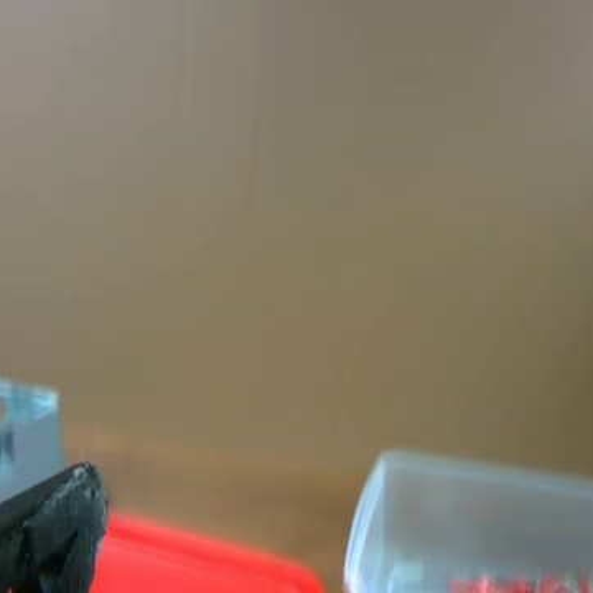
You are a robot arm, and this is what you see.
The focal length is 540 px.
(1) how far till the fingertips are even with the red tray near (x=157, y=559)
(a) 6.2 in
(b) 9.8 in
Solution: (b) 9.8 in
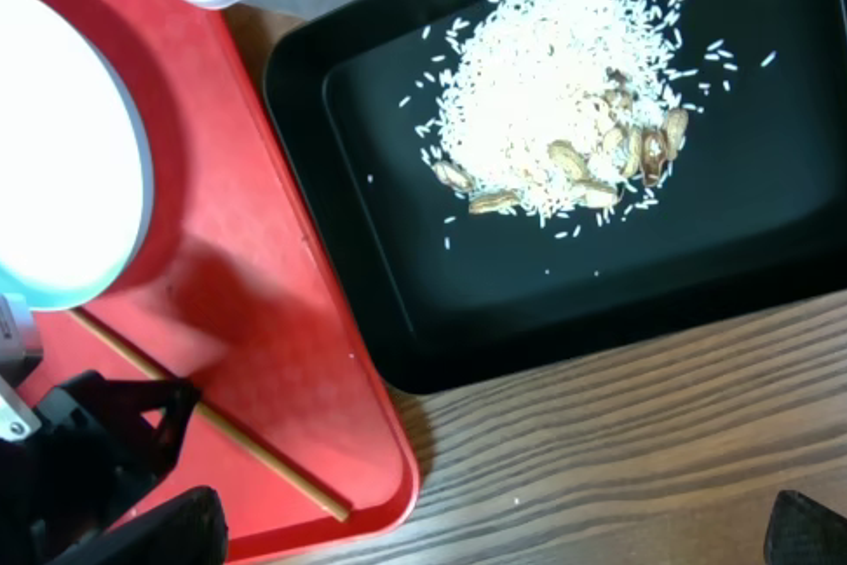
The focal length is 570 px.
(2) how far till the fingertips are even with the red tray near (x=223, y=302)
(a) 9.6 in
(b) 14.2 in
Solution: (a) 9.6 in
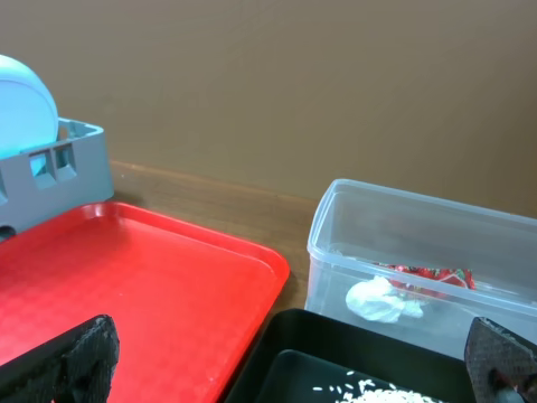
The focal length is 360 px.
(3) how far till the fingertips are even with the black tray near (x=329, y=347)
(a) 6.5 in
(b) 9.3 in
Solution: (a) 6.5 in
